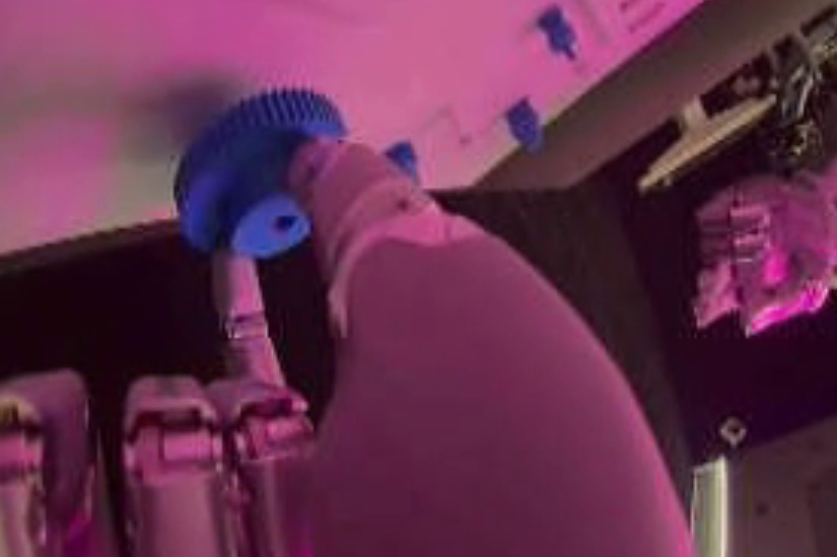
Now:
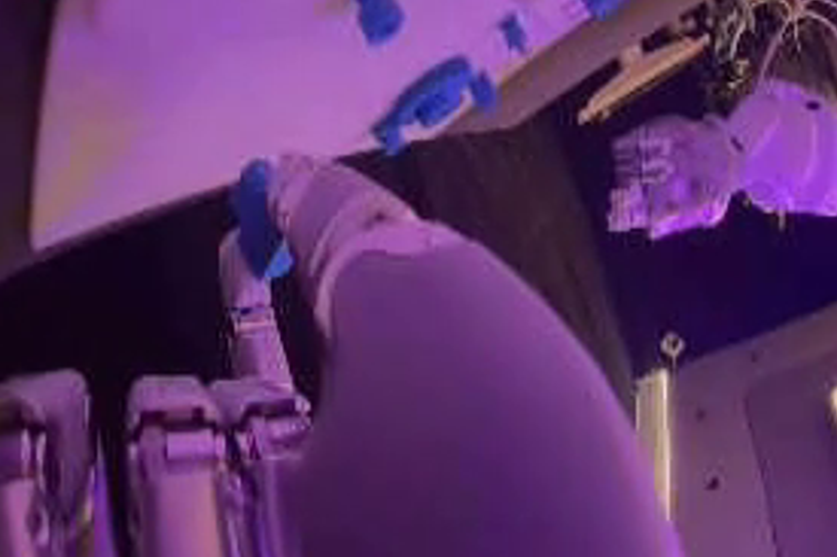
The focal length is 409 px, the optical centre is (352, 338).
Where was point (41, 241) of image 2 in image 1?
out of view
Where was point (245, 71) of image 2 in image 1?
[120, 47]
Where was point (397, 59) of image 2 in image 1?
[388, 53]
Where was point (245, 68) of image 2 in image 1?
[117, 41]
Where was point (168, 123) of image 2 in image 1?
[31, 125]
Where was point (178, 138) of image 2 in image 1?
[60, 149]
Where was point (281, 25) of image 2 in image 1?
out of view
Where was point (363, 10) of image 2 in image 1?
out of view
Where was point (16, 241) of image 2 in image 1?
out of view
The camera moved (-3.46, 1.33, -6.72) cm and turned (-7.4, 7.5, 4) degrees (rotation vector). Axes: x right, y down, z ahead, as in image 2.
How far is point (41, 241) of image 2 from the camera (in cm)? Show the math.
Match in image 1: out of view, so can't triangulate
Depth by eye ≈ 14.4 cm
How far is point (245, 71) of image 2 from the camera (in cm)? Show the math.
Match in image 1: (120, 47)
Lens distortion: too large to triangulate
Depth by eye ≈ 13.5 cm
